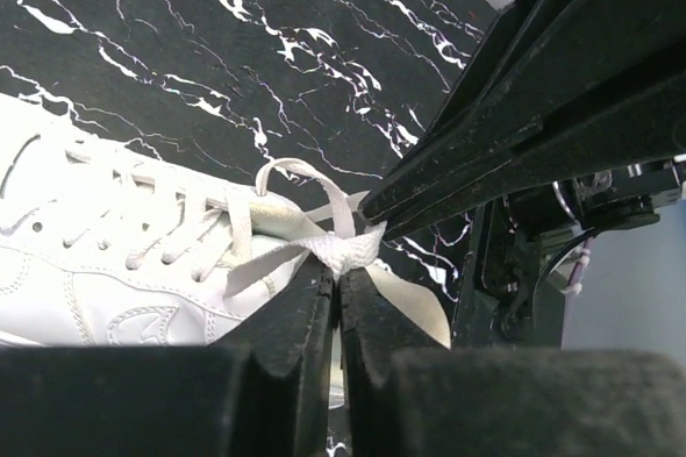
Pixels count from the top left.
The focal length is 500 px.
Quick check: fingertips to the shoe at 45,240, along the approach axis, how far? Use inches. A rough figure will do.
1in from the fingertips.
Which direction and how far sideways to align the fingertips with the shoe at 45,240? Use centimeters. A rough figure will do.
About 11cm to the left.
